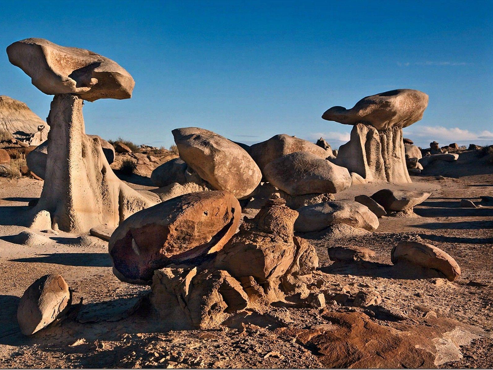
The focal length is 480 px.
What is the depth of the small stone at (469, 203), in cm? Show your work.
Endpoints: (460, 205), (476, 205)
True size ≈ 36.9 cm
Apparent size = 476 - 460 = 16 px
Depth = focal length × true size / apparent size = 480 × 36.9 / 16 = 1107.0 cm
